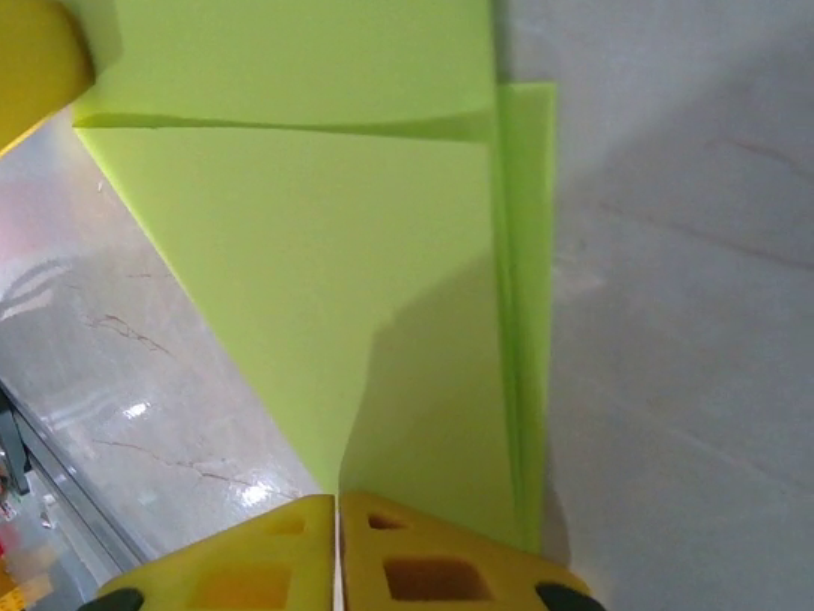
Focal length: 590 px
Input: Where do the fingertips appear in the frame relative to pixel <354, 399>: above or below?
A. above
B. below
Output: B.
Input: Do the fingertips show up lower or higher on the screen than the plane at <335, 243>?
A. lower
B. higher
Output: A.
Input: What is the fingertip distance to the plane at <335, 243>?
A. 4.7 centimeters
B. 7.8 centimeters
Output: A.
